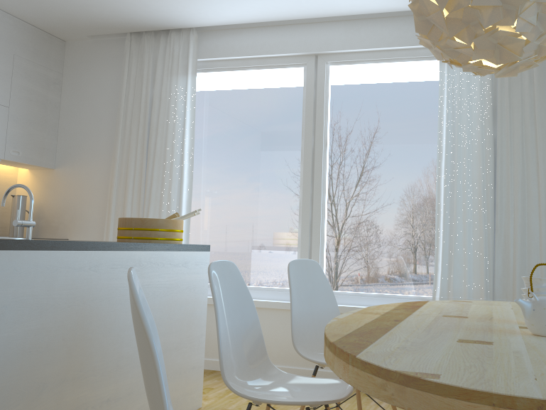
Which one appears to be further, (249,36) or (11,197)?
(11,197)

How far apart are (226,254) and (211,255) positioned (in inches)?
5.4

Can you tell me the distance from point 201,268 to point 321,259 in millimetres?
1282

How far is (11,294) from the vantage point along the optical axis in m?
2.31

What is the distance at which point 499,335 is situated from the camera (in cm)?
183

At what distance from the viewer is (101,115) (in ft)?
17.8

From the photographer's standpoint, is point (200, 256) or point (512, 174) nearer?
point (200, 256)

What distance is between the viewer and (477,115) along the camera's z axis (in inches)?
169

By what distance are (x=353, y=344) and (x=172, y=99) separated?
3.88 metres

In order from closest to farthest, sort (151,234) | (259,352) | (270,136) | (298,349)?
1. (259,352)
2. (298,349)
3. (151,234)
4. (270,136)

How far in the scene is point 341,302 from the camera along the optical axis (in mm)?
4677

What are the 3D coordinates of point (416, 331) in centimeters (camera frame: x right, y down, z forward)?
(42, 37, 186)

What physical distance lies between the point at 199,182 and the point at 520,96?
255 cm

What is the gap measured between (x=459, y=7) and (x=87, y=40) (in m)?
4.28

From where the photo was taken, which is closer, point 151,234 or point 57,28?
point 151,234

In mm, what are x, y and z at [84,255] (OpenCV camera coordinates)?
(-794, 211, 2702)

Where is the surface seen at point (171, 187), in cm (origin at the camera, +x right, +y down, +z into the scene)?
(-81, -14, 503)

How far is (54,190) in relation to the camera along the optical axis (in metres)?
5.53

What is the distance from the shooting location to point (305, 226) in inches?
189

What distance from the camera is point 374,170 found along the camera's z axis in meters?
4.70

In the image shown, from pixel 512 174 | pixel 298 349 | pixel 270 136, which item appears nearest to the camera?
pixel 298 349

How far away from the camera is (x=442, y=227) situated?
14.2 feet

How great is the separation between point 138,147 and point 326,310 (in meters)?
2.67
